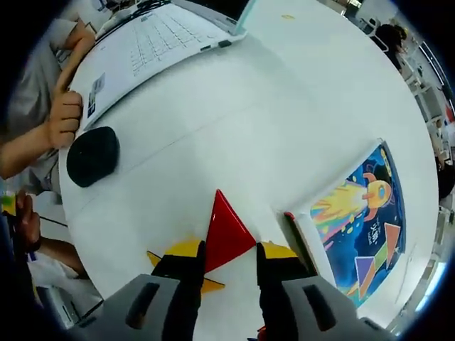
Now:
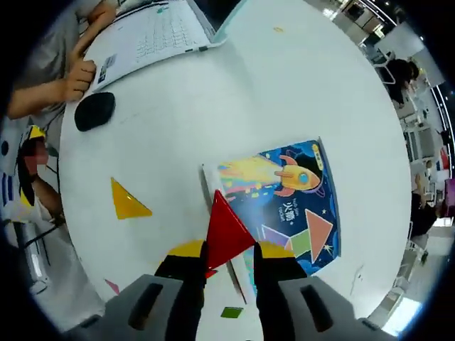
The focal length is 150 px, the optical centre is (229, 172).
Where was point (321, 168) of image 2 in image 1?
[390, 174]
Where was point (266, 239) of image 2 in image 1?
[357, 268]
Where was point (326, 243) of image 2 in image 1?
[396, 246]
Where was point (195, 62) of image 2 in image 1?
[217, 63]
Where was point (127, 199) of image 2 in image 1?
hidden
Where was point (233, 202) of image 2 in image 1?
[332, 246]
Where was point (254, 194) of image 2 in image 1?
[349, 230]
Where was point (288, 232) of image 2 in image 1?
[374, 252]
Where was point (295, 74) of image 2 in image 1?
[331, 65]
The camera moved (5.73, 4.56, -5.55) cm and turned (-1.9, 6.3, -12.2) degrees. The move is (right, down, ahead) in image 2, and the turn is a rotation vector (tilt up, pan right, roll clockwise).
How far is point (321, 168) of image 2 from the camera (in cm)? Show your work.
In image 1: (390, 174)
Lens distortion: too large to triangulate
Depth by eye ≈ 18.1 cm
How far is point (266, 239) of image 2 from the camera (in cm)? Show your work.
In image 1: (357, 268)
Lens distortion: too large to triangulate
Depth by eye ≈ 16.1 cm
